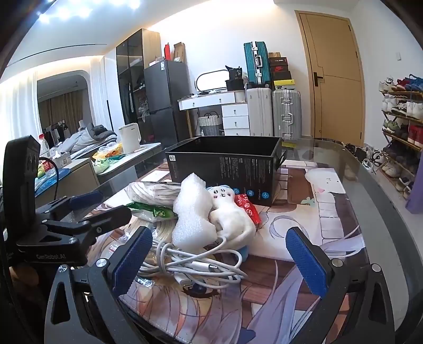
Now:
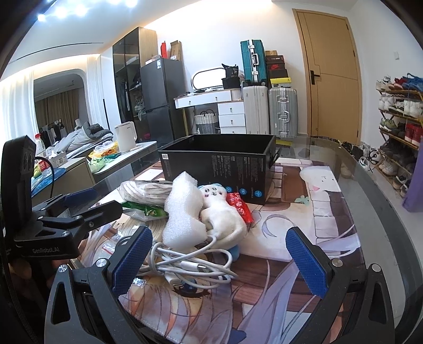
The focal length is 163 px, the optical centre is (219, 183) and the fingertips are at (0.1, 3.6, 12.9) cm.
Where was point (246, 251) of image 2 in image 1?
[255, 252]
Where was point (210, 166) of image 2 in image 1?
[218, 167]
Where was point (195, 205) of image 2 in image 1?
[204, 206]
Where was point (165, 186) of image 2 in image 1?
[173, 187]
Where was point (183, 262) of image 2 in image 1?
[193, 263]
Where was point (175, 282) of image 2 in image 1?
[185, 282]
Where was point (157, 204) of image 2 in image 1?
[165, 205]
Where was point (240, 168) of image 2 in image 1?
[248, 170]
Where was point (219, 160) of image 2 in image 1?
[227, 162]
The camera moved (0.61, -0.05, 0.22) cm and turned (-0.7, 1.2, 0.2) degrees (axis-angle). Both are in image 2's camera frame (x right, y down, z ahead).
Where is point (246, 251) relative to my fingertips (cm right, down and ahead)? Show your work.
Match in image 1: (255, 252)
Lens distortion: small
Corrected for the turn = (255, 252) rotated by (0.7, -1.2, -0.2) degrees = (251, 249)
Parallax in x = 251 − 246 = 5 px, too small to triangulate
Depth ≈ 15.5 cm
Right of the camera ≈ 2.8 cm
Down from the camera ≈ 7.0 cm
From the fingertips = (right, down, depth) − fingertips = (2.8, 7.0, 15.5) − (0.1, 3.6, 12.9) = (2.7, 3.4, 2.6) cm
Between the fingers? no
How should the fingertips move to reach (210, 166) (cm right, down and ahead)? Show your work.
Match in image 1: (218, 167)
Lens distortion: small
Corrected for the turn = (218, 167) rotated by (0.7, -1.2, -0.2) degrees = (215, 165)
Parallax in x = 215 − 210 = 5 px, too small to triangulate
Depth ≈ 21.9 cm
Right of the camera = (x − centre x) × depth / focal length = (210 − 219) × 21.9 / 163 = -1.2 cm
Down from the camera = (y − centre y) × depth / focal length = (166 − 183) × 21.9 / 163 = -2.3 cm
From the fingertips = (right, down, depth) − fingertips = (-1.2, -2.3, 21.9) − (0.1, 3.6, 12.9) = (-1.3, -5.9, 9.0) cm
Between the fingers? no
